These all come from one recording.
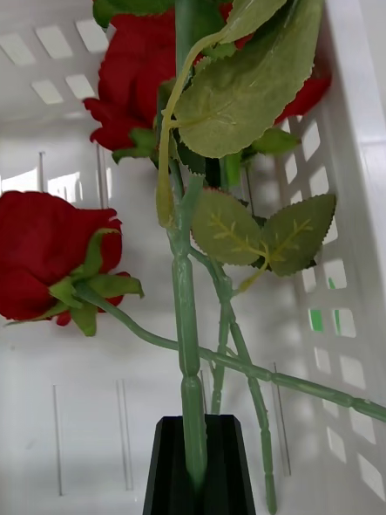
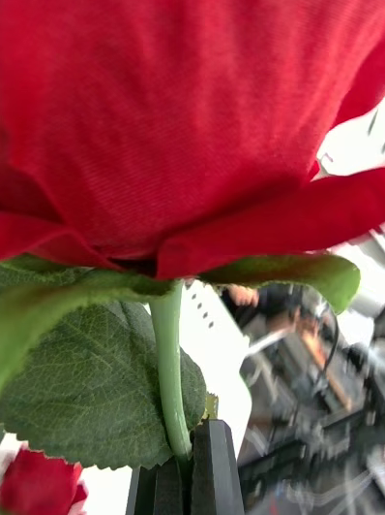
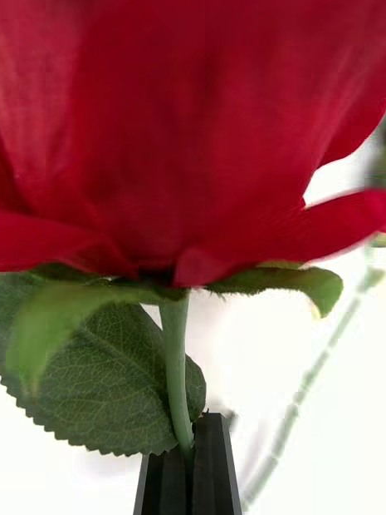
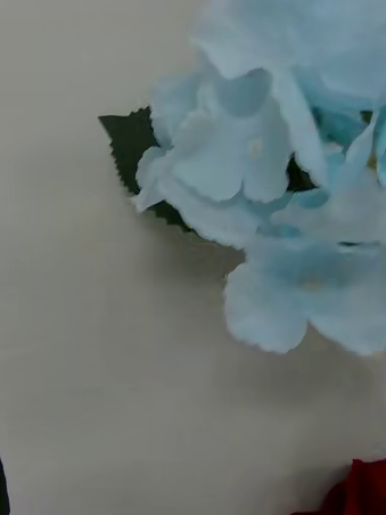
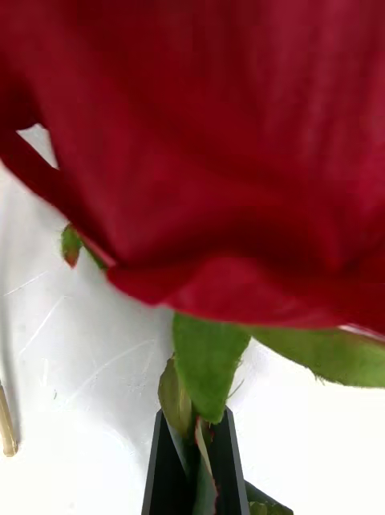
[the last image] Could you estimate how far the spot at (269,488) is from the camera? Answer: about 12.2 cm
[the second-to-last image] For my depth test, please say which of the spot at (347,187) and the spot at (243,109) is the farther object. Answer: the spot at (243,109)
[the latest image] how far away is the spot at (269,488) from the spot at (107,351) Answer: about 8.5 cm
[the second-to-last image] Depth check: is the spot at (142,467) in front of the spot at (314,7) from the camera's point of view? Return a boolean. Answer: false
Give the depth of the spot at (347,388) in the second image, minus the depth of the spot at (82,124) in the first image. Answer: 260.7 cm
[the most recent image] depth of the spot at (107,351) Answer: about 10.5 cm
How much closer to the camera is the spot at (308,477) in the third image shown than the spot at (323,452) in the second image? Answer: 75.7 cm
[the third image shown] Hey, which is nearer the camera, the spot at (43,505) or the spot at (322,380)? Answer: the spot at (43,505)
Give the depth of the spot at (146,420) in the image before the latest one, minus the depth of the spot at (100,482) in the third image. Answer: 3.1 cm
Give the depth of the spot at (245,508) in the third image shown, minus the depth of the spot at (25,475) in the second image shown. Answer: -14.3 cm
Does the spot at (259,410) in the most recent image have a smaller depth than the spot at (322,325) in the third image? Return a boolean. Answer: true
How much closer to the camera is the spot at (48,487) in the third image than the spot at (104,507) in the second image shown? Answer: 29.6 cm
